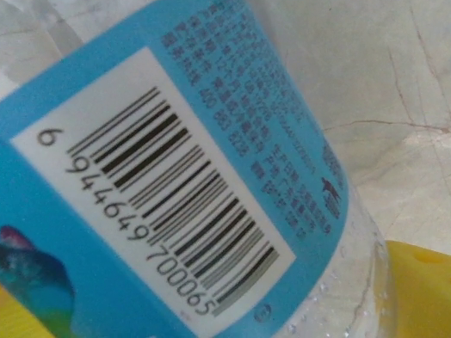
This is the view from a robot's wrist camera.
Prompt: gripper-frame offset to the blue-labelled bottle located at column 168, row 183? I need it in cm. Tell me briefly.
Response: Estimate: 0.9 cm left, 4.2 cm up and 2.5 cm back.

